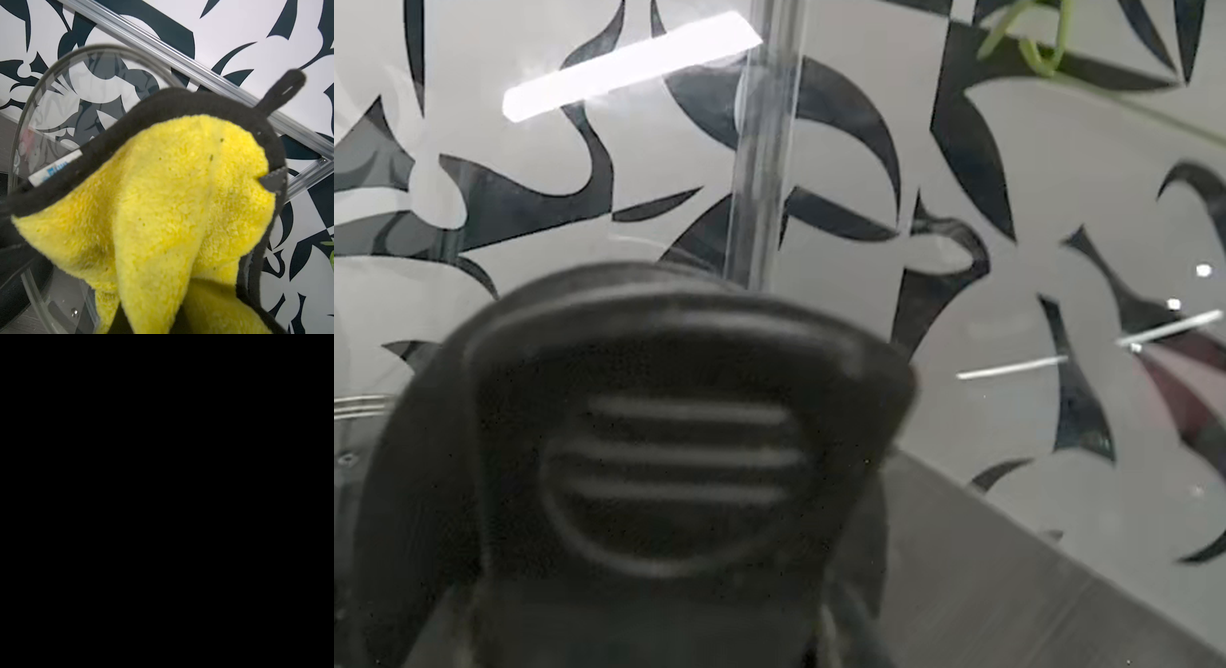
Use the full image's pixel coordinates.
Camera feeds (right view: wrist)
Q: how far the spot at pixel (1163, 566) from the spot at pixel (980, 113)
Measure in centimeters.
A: 30.4 centimeters
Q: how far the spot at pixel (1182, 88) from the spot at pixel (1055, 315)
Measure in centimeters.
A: 16.9 centimeters
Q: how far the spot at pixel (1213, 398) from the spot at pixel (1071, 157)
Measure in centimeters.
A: 16.2 centimeters
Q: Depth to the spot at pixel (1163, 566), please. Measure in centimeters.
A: 68.6 centimeters
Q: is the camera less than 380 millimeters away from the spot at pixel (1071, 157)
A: no
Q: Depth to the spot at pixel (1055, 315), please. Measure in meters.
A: 0.675 meters
